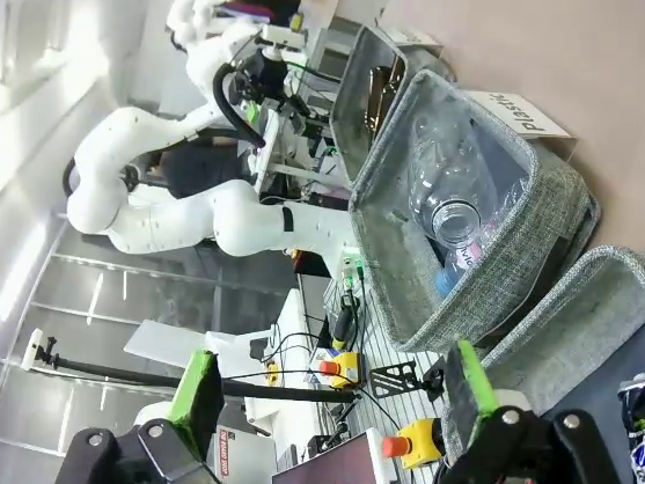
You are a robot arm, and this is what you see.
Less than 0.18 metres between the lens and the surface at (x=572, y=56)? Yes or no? No.
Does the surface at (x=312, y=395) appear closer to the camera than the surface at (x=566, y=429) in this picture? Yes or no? No.
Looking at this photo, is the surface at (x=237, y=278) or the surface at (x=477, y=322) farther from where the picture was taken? surface at (x=237, y=278)
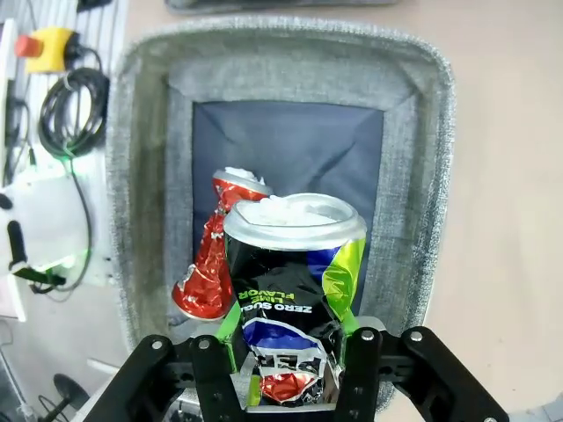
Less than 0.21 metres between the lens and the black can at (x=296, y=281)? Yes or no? Yes.
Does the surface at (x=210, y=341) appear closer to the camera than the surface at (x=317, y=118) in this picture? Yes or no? Yes.
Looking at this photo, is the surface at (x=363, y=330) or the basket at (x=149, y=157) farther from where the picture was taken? basket at (x=149, y=157)
